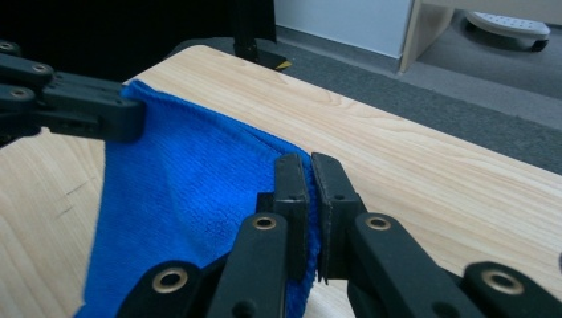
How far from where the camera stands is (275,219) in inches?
2.69

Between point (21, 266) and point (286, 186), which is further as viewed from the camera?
point (21, 266)

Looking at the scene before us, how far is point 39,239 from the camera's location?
10.29 inches

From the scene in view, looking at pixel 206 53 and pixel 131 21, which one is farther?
pixel 131 21

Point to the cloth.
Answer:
[179,192]

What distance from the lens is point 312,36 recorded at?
157.7 centimetres

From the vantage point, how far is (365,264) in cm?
6.2

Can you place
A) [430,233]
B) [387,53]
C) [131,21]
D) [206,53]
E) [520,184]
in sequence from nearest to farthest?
[430,233] → [520,184] → [206,53] → [131,21] → [387,53]

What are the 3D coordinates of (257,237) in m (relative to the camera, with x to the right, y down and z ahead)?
(-0.005, 0.017, 0.063)

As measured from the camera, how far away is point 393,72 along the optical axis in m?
1.396

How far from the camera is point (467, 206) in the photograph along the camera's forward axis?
9.50 inches

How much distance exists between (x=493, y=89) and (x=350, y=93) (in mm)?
608

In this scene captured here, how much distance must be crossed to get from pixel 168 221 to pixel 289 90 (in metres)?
0.279

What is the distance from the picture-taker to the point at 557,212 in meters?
0.230

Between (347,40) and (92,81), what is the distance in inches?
58.94

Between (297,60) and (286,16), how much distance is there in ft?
0.913

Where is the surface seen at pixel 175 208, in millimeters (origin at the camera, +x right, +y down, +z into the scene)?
(-48, 23, 133)

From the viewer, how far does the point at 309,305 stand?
202 mm
